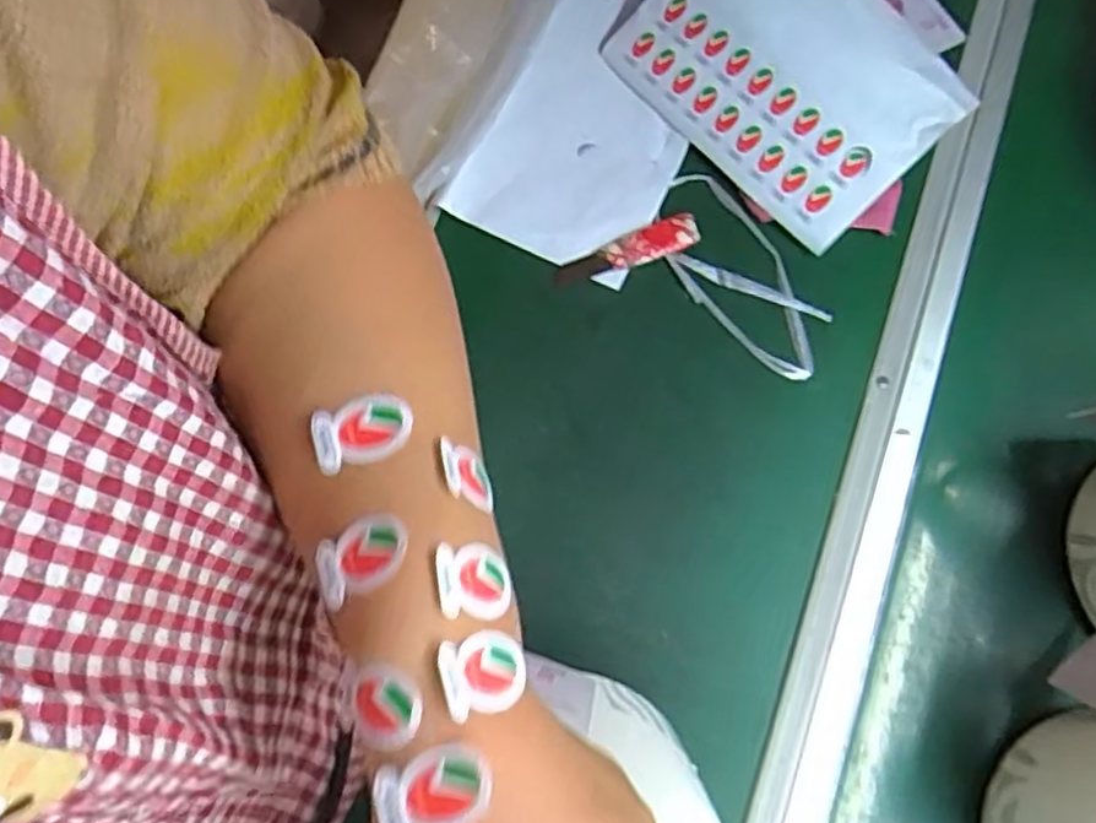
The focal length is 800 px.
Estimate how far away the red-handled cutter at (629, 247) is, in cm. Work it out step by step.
Edges: (558, 275), (697, 226)
True span parallel to the image plane ≈ 10.4 cm
Apparent span = √((697 − 558)² + (275 − 226)²) = 147 px
Distance from the camera = focal length × true span / apparent span = 800 × 10.4 / 147 = 56.6 cm
